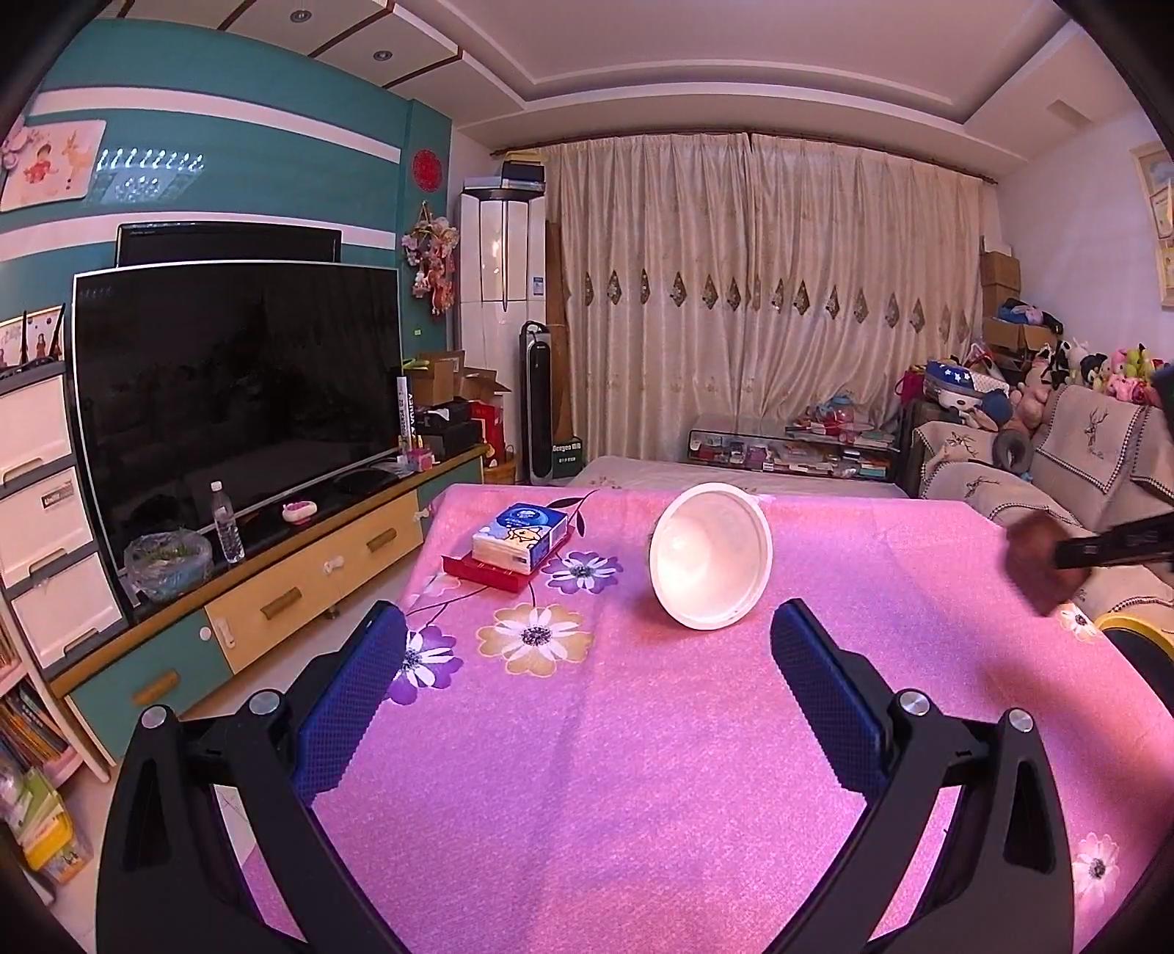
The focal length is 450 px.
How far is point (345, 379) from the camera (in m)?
1.606
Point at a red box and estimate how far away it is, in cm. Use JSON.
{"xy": [489, 574], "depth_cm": 32.6}
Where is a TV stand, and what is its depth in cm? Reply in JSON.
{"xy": [279, 580], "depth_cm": 107.8}
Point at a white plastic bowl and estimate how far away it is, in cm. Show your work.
Location: (711, 555)
Opposite edges: (711, 483), (711, 630)
Apparent size = 630 - 483 = 147 px
Physical size ~ 9.4 cm
Depth = focal length * physical size / apparent size = 450 * 9.4 / 147 = 28.8 cm
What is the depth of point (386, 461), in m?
1.819
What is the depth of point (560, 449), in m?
2.675
